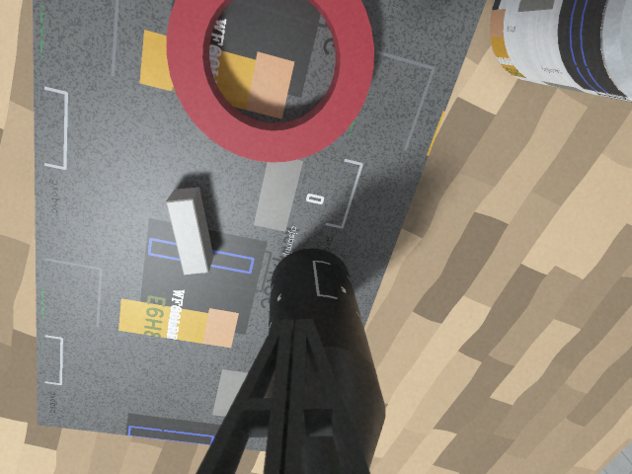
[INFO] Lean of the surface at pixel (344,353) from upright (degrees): 0
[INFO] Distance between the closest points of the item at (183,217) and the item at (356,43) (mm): 38
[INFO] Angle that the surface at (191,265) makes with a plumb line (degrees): 90
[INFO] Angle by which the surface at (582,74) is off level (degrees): 90
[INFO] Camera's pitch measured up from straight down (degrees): 26
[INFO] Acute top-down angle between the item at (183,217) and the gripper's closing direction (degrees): 88
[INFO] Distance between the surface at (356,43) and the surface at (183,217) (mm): 148
